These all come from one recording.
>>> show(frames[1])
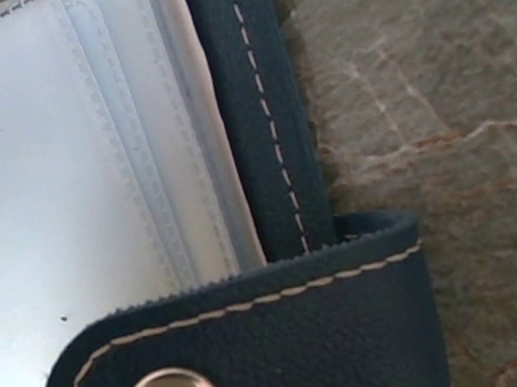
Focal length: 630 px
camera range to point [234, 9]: 3.0 inches
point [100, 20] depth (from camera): 3.1 inches
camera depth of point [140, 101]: 3.1 inches
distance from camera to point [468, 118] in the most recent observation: 3.0 inches
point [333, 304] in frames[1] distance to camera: 2.4 inches
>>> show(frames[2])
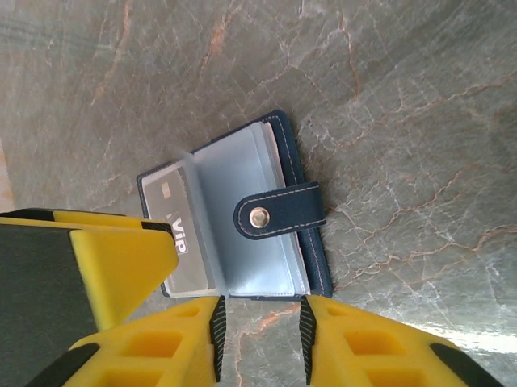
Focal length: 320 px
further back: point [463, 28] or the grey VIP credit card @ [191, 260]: the grey VIP credit card @ [191, 260]
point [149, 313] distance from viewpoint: 11.5 inches
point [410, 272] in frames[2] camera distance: 5.5 inches
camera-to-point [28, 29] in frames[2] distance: 15.7 inches
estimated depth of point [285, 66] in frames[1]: 3.1 inches
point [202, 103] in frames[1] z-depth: 3.1 inches
